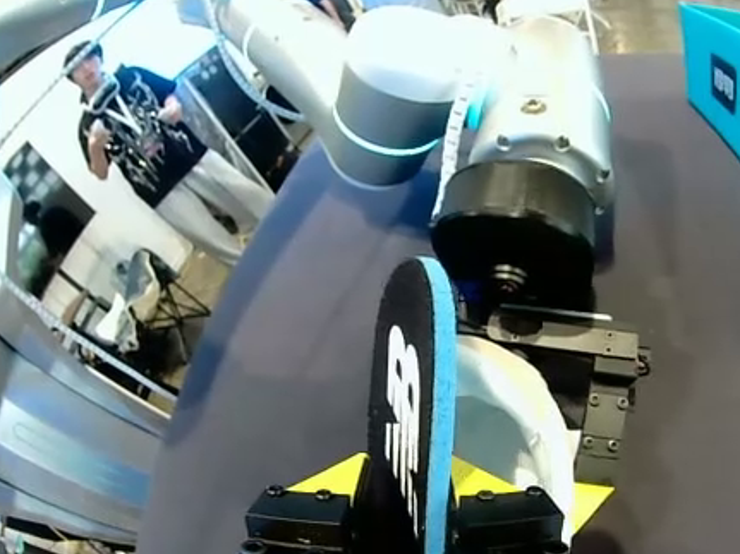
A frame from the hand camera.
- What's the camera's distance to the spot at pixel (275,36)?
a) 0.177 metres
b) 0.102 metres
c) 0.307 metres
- c)
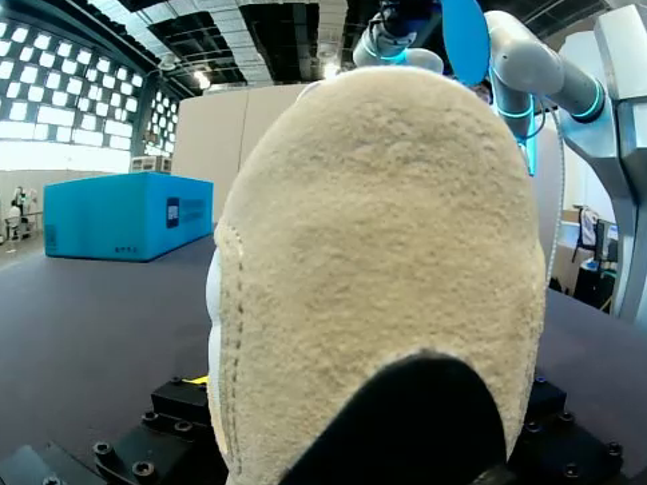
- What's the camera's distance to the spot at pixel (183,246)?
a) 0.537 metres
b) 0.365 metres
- a)
